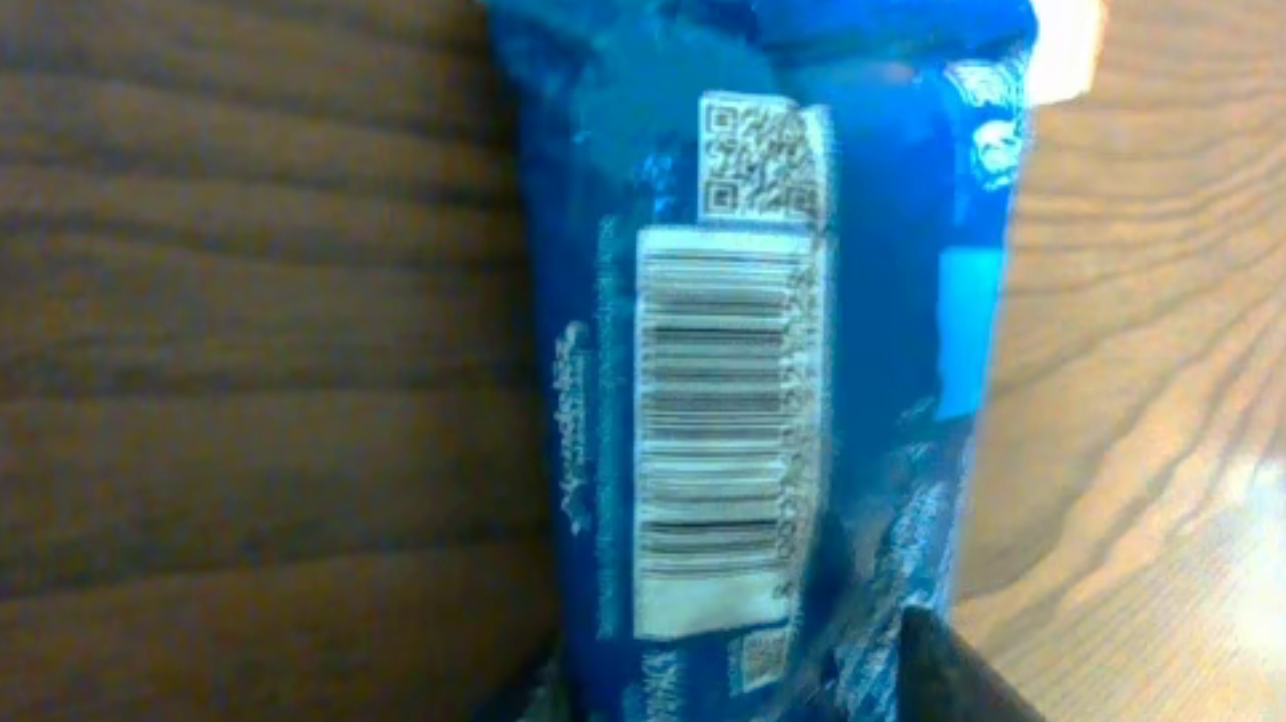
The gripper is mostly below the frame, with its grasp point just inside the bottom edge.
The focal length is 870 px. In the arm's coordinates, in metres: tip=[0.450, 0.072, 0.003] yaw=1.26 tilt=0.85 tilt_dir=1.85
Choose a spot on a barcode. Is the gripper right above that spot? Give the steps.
Barcode: pixel (728, 282)
Going straight down, the gripper lands at: (709, 692)
Offset right in the image ≈ -0.012 m (measured in the arm's xy plane; from this camera angle, the point appears right of the landing spot)
Offset up in the image ≈ 0.043 m
Image right, in the arm's axes = (cos(yaw), sin(yaw)) = (cos(1.26), sin(1.26)) = (0.306, 0.952)
Image up, in the arm's axes = (-sin(yaw), cos(yaw)) = (-0.952, 0.306)
Move = offset right × image right + offset up × image up = -0.012 × (0.306, 0.952) + 0.043 × (-0.952, 0.306) = (-0.045, 0.002) m
Target = tip + move = (0.450, 0.072) + (-0.045, 0.002) = (0.405, 0.074) m
Distance to move = √((-0.045)² + 0.002²) = 0.045 m
Lined up (within 0.02 m)? 0.045 ≥ 0.02, so no
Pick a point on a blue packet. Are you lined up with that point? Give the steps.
Blue packet: pixel (776, 108)
Going straight down, the gripper lands at: (709, 692)
Offset right in the image ≈ -0.008 m (measured in the arm's xy plane; from this camera angle, the point appears right of the landing spot)
Offset up in the image ≈ 0.058 m
Image right, in the arm's axes = (cos(yaw), sin(yaw)) = (cos(1.26), sin(1.26)) = (0.306, 0.952)
Image up, in the arm's axes = (-sin(yaw), cos(yaw)) = (-0.952, 0.306)
Move = offset right × image right + offset up × image up = -0.008 × (0.306, 0.952) + 0.058 × (-0.952, 0.306) = (-0.058, 0.010) m
Target = tip + move = (0.450, 0.072) + (-0.058, 0.010) = (0.392, 0.082) m
Distance to move = √((-0.058)² + 0.010²) = 0.059 m
Lined up (within 0.02 m)? 0.059 ≥ 0.02, so no
